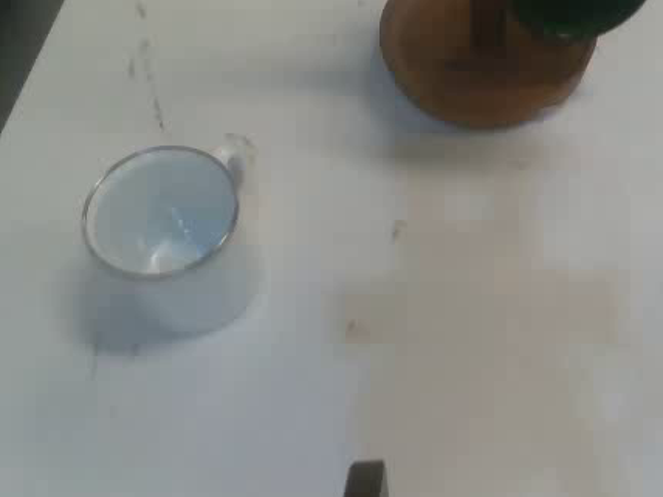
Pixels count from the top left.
The real width of the white mug at (163, 225) is roughly 3.6 inches.
Looking through the camera, the white mug at (163, 225) is about 23.1 inches away.
